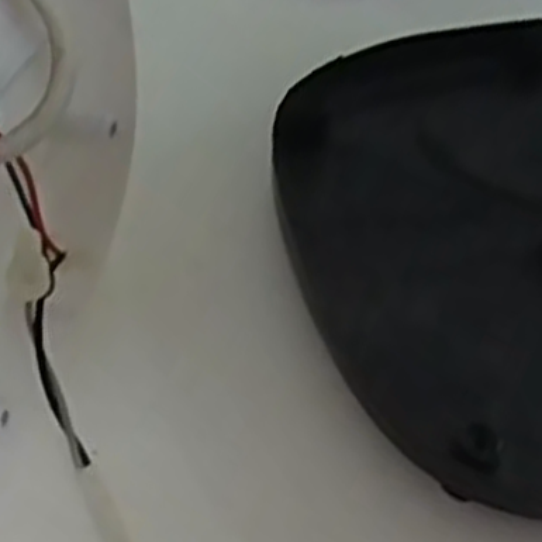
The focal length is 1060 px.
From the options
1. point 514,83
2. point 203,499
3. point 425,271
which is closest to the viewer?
point 203,499

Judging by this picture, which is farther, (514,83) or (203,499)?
(514,83)

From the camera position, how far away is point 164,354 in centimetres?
31.4

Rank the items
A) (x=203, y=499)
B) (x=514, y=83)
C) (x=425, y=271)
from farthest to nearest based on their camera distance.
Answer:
(x=514, y=83)
(x=425, y=271)
(x=203, y=499)

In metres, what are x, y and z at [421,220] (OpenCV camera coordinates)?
(0.049, -0.017, 0.347)

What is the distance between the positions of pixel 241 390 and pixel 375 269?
0.059 metres

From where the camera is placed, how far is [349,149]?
1.175 feet

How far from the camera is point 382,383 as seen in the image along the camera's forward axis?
306mm

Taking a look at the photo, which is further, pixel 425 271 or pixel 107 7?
pixel 425 271

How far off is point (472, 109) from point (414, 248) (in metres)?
0.068

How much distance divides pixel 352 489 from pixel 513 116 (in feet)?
0.526

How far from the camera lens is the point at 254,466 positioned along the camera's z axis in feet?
0.952

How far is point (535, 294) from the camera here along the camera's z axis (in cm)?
33.1

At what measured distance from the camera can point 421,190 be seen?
1.161 feet

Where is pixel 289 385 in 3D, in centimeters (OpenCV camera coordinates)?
(0.5, 3.2, 30.3)

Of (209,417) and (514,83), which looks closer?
(209,417)

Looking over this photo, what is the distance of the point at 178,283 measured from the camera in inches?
12.93

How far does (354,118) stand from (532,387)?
4.37 inches

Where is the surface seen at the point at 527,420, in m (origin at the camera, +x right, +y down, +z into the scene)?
(0.072, 0.041, 0.303)

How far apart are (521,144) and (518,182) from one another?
1.7 centimetres

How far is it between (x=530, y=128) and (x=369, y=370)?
122 mm

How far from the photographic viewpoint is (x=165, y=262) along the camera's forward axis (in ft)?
1.116

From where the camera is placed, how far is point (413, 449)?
292 millimetres
